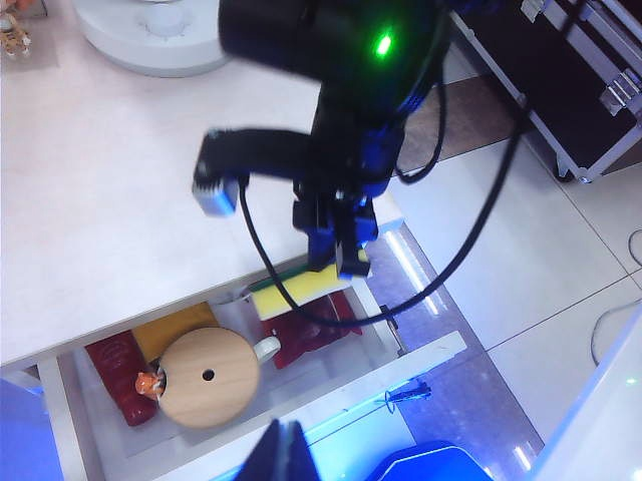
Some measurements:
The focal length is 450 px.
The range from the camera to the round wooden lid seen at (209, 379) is 47.1 cm.
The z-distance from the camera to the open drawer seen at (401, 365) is 47.5 cm.
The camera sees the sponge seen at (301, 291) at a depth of 38.7 cm.
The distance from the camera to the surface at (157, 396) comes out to 45.1 cm.
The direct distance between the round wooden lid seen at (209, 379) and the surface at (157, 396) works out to 5.0 cm.
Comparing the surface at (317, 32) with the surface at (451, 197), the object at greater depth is the surface at (451, 197).
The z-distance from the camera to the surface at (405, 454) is 104.8 cm.
